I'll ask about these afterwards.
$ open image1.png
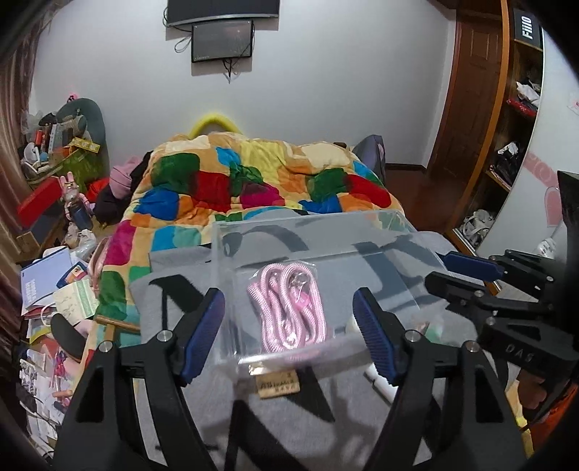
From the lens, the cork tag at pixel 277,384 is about 17 centimeters away.
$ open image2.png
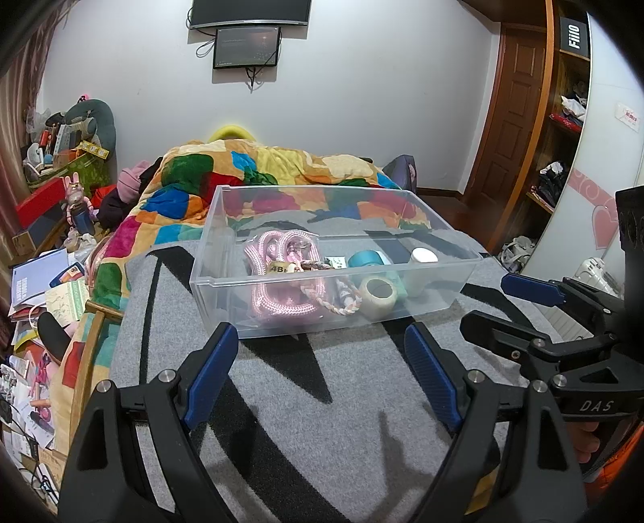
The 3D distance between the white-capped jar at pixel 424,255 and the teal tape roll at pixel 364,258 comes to 6 centimeters.
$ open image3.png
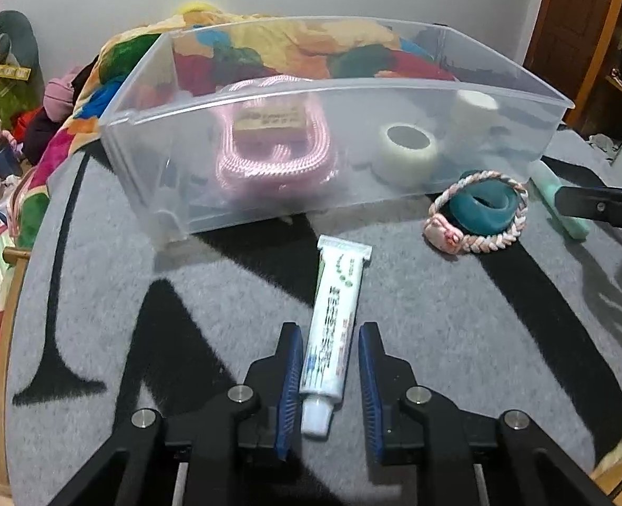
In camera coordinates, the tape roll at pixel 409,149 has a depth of 15 centimeters.
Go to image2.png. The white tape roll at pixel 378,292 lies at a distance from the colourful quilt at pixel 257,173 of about 69 centimeters.
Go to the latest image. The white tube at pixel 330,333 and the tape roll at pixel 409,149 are 10 centimeters apart.
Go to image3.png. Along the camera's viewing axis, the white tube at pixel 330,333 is 12 centimeters out.
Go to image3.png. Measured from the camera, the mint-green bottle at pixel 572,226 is 16 centimeters away.
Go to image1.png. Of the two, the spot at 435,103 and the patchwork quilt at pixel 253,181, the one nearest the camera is the patchwork quilt at pixel 253,181.
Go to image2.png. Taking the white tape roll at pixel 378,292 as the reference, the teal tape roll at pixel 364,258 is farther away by 5 centimeters.
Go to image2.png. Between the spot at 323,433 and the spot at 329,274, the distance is 11 centimeters.
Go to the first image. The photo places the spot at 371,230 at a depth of 31 centimeters.
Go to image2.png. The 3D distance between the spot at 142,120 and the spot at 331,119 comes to 133 centimeters.
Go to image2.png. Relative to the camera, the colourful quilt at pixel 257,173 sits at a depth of 76 centimeters.
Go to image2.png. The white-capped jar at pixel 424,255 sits 24 centimeters from the camera.
